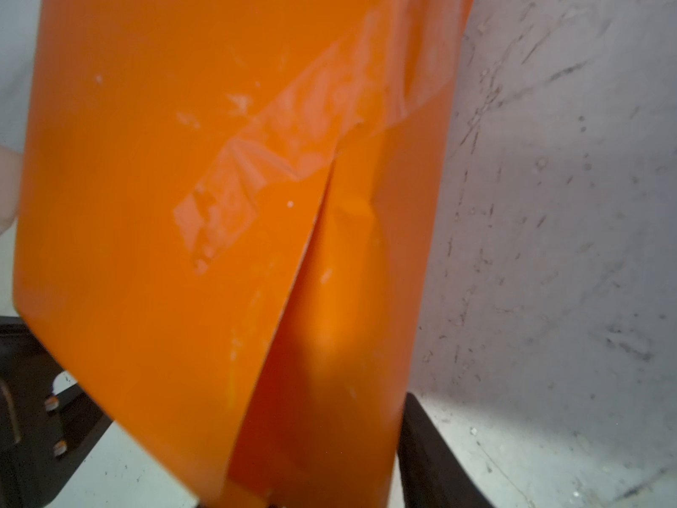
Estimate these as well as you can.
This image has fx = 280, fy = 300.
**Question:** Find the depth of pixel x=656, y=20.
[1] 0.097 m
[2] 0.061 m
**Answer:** 1

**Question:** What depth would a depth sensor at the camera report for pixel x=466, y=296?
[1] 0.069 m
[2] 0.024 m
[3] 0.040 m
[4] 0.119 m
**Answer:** 4

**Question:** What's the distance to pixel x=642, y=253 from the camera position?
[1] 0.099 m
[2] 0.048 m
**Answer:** 1

